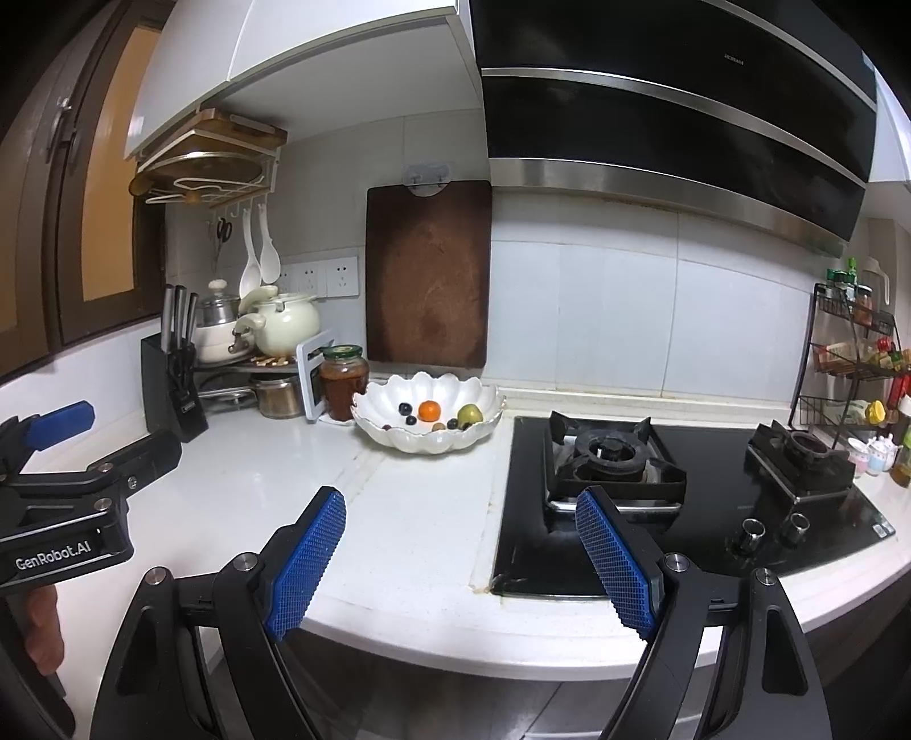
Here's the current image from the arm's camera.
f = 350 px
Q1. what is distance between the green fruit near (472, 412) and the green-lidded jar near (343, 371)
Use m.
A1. 0.265 m

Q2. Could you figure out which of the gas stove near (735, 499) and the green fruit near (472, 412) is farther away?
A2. the green fruit

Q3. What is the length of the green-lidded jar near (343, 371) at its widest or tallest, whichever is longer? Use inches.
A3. 6.1 in

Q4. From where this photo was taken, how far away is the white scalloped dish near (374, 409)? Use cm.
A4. 68.1 cm

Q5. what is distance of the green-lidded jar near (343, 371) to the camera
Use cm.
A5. 66.0 cm

